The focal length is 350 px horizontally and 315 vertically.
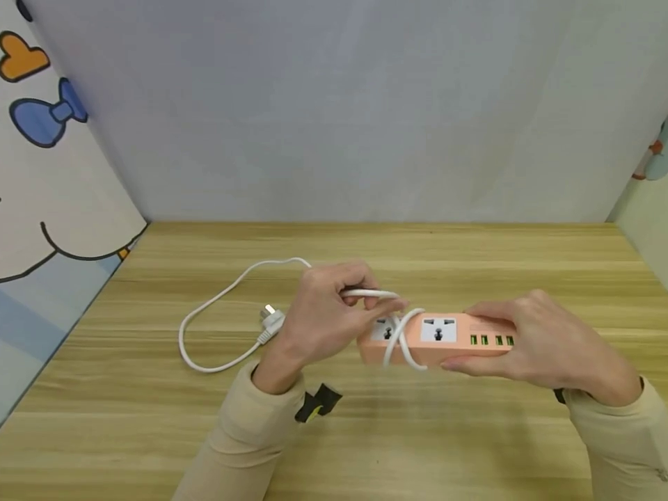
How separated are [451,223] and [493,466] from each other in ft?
1.612

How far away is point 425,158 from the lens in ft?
2.174

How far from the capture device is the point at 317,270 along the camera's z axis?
1.051ft

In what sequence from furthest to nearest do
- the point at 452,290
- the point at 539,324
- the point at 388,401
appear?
the point at 452,290 → the point at 388,401 → the point at 539,324

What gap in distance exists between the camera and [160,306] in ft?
2.125

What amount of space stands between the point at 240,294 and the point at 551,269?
1.863ft

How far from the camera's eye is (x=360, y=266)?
0.324m

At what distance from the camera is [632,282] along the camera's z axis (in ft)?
1.933

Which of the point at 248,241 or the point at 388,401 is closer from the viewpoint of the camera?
the point at 388,401

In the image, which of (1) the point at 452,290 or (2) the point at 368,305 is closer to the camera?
(2) the point at 368,305

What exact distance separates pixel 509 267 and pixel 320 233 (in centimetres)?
38.4

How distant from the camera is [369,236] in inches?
29.04

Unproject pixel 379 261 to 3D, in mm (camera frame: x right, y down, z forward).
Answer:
(88, 24, 675)

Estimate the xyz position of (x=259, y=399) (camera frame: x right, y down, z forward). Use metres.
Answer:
(-0.063, 0.141, 0.309)

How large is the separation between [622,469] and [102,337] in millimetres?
701

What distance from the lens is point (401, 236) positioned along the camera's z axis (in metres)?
0.727

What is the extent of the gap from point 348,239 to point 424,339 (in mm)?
424

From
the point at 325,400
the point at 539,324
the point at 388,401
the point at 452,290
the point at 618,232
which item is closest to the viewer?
the point at 539,324

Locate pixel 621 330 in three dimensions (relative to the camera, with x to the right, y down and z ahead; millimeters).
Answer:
(453, 139, 521)

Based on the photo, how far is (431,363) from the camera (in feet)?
1.094

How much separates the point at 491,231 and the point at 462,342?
1.552ft

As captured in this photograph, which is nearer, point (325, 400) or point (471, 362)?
point (471, 362)

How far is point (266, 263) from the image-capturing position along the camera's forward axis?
63.2 cm
